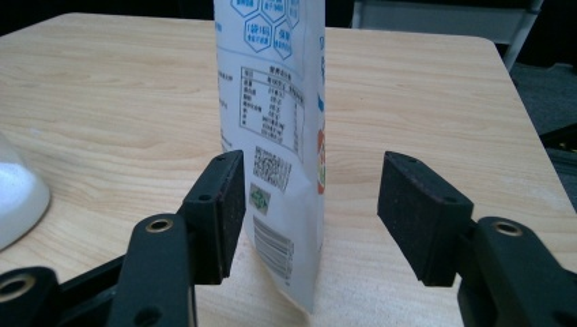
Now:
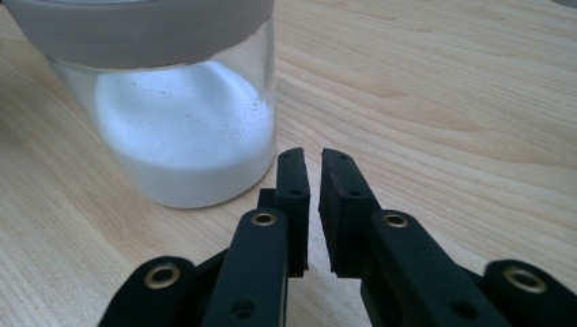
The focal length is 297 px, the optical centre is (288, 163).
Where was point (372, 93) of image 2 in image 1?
[138, 147]
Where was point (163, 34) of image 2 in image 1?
out of view
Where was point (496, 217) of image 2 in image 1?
hidden
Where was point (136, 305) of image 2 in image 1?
on the gripper
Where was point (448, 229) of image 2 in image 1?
hidden
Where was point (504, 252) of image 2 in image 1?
hidden
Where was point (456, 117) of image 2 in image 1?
[192, 149]
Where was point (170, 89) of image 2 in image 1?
out of view
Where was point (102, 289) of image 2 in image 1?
out of view
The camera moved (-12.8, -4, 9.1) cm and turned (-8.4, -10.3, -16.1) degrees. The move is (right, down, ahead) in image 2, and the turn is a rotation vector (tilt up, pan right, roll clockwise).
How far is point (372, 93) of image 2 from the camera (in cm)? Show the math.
Same point in image 1: (138, 147)
Lens distortion: small
Without the rotation = (138, 147) rotated by (8.4, 10.3, 16.1) degrees = (212, 73)
Shift in x = 212 - 372 = -160 px
Pixels from centre = 212 - 288 = -76 px
Depth = (focal length × move right - pixels from centre × move ahead) / shift = (297 × (-12.8) - (-76) × 9.1) / (-160) = (-3801.6 - (-691.6)) / (-160) = -3110 / (-160) = 19.4 cm
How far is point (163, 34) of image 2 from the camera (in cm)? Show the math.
Same point in image 1: out of view, so can't triangulate
Estimated depth ≈ 7.2 cm
